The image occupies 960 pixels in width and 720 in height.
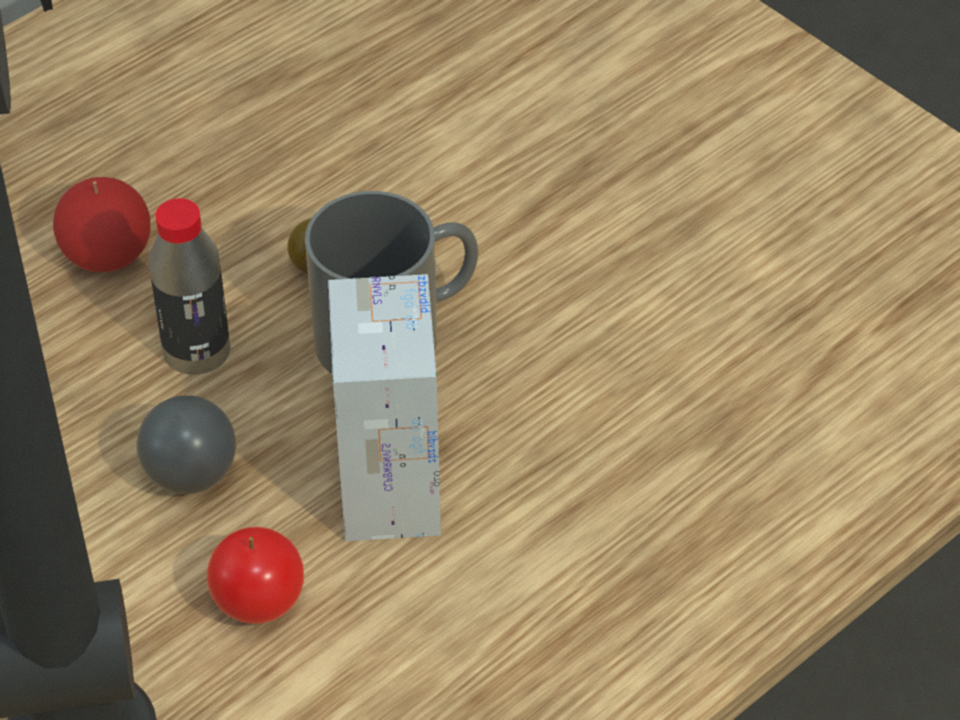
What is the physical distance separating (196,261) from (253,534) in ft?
0.671

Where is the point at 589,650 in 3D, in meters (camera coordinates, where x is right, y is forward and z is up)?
(0.070, 1.540, -0.187)

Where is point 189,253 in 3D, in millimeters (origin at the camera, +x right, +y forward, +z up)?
(-196, 1616, 72)

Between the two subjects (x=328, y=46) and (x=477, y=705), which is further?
(x=328, y=46)

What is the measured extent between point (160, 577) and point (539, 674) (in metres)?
0.260

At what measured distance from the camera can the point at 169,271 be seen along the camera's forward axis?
1.622m

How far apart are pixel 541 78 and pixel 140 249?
364mm

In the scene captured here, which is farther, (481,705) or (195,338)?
(195,338)

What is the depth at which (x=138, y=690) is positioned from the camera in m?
1.480

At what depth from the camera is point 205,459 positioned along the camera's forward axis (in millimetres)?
1583

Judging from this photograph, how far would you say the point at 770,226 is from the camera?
1790 millimetres

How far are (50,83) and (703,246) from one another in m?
0.538

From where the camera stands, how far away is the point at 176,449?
5.176ft

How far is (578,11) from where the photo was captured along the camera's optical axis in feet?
6.405

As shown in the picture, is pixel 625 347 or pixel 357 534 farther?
pixel 625 347

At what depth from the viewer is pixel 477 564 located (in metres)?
1.586

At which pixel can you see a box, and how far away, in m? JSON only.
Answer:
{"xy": [385, 406], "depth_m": 1.496}

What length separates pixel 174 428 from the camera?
5.184 ft

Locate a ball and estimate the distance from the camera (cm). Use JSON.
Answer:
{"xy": [186, 444], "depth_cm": 157.8}
